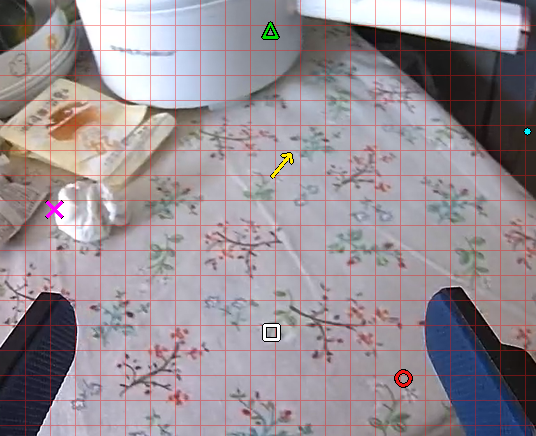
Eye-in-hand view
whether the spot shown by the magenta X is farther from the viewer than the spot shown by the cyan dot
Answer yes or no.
No

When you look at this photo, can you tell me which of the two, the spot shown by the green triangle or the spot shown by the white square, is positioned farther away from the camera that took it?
The spot shown by the green triangle

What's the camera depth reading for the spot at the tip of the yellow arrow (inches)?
About 16.4 inches

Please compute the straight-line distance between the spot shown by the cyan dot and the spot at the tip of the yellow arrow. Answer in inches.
About 10.6 inches

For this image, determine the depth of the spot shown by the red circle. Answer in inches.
About 10.7 inches

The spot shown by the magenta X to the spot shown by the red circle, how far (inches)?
About 12.2 inches

